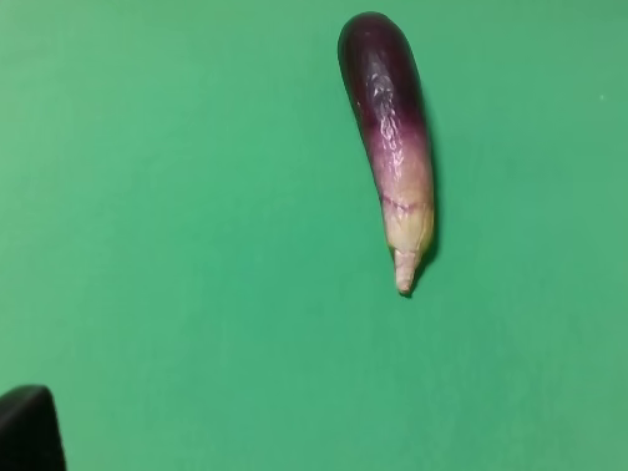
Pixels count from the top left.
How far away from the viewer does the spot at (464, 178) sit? 16 inches.
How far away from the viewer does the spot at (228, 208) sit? 16 inches.
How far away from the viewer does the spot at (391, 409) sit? 14 inches.
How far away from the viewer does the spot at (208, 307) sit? 15 inches.
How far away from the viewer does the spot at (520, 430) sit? 13 inches.
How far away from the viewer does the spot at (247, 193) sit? 16 inches.
